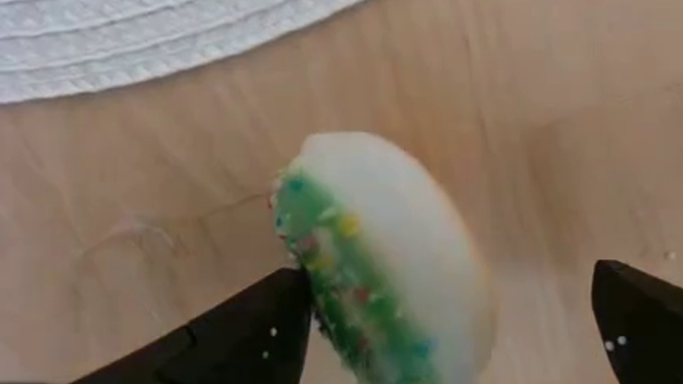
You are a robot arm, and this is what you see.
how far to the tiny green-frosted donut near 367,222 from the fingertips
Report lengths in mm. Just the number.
29

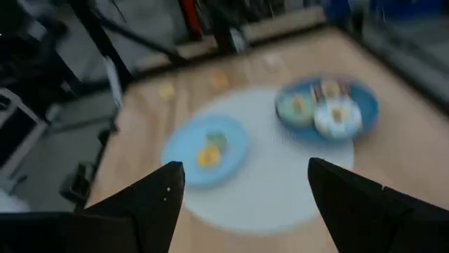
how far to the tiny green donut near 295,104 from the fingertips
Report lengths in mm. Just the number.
388

